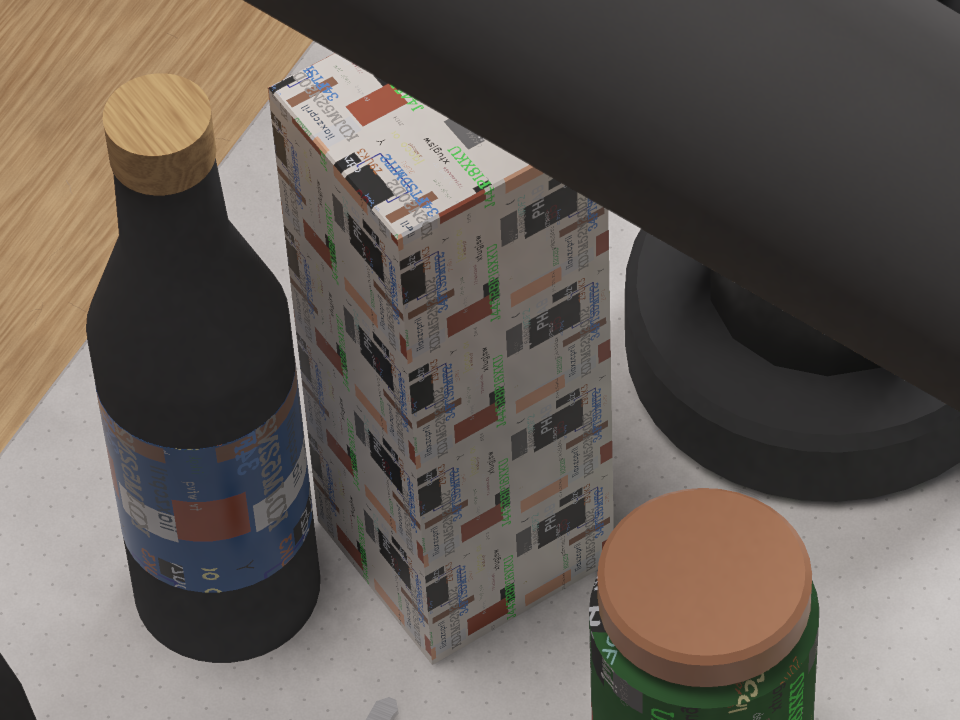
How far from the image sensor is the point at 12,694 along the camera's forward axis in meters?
1.11

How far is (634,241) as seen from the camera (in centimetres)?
136.3

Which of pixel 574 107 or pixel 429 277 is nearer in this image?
pixel 574 107

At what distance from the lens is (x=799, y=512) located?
4.372ft

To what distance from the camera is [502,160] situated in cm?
114.6

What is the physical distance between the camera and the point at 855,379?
1.32 metres

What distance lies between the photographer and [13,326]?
2236 millimetres

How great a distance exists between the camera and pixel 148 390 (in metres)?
1.20

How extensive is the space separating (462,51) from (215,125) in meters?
1.60

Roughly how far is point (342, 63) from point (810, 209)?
1.502 feet

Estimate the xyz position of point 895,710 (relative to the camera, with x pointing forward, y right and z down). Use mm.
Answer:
(1286, 129, 109)

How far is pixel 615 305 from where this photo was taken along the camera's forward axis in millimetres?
1386

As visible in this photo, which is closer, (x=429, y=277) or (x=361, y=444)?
(x=429, y=277)

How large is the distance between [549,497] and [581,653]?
2.34 inches

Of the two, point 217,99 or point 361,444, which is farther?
point 217,99

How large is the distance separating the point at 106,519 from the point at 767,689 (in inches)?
10.77

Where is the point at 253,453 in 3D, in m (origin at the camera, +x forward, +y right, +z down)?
(1.225, -0.067, 0.028)
